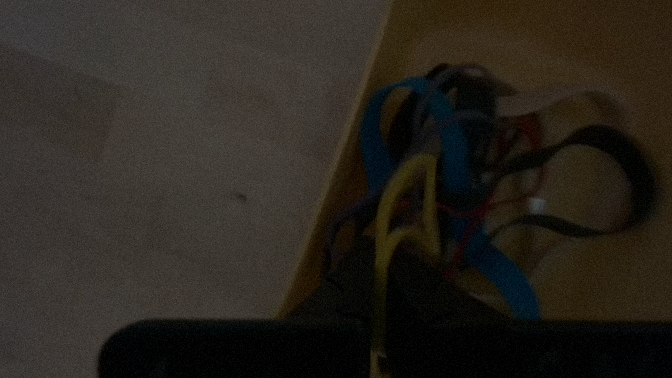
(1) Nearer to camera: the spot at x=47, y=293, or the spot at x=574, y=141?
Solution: the spot at x=574, y=141
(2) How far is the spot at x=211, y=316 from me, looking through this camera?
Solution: 19.4 cm
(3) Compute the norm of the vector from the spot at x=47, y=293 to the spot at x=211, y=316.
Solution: 10.7 cm
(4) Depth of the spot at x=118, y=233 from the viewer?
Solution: 19.9 cm
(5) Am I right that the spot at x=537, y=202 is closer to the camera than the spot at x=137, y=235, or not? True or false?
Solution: true
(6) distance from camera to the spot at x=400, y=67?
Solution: 16.7 cm
